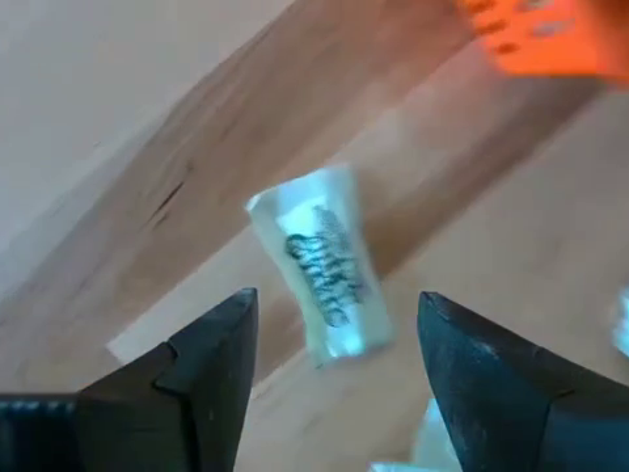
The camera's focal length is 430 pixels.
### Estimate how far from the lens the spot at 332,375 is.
149 mm

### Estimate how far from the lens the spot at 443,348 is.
93 mm

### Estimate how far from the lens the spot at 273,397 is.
147 mm

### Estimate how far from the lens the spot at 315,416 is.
150 mm

